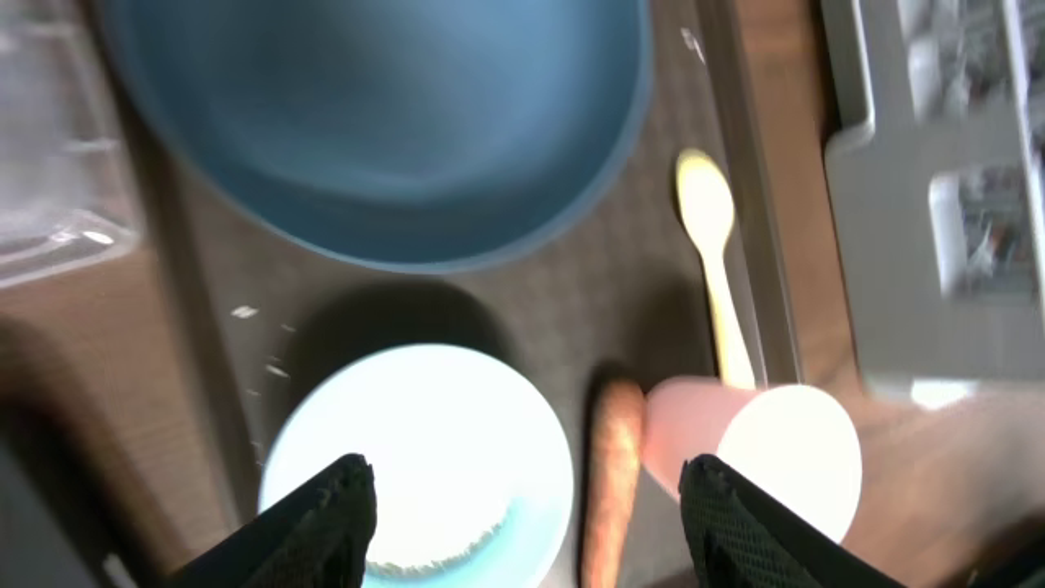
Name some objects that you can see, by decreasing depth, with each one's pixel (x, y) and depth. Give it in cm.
1. yellow spoon: [704, 196]; 29.0 cm
2. gray plastic dish rack: [934, 165]; 27.1 cm
3. brown wooden handle: [619, 409]; 25.8 cm
4. blue bowl: [422, 136]; 24.9 cm
5. white bowl: [425, 417]; 23.3 cm
6. pink cup: [797, 445]; 22.4 cm
7. clear plastic container: [69, 196]; 20.7 cm
8. black plastic object: [56, 530]; 18.8 cm

